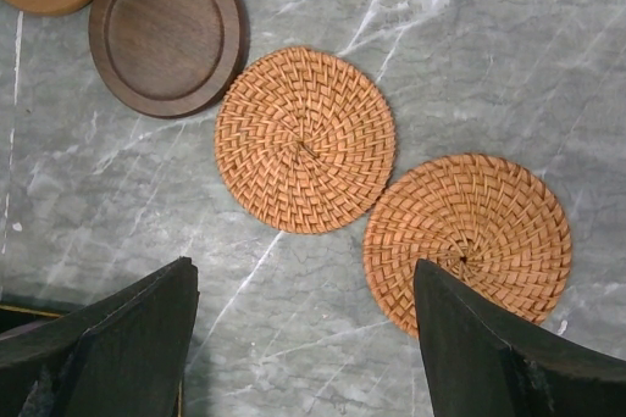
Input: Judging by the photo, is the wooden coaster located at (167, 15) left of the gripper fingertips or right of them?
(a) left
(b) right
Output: a
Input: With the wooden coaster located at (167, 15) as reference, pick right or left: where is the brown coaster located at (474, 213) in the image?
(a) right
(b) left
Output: a
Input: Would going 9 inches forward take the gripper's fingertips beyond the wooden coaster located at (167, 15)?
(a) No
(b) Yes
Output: b
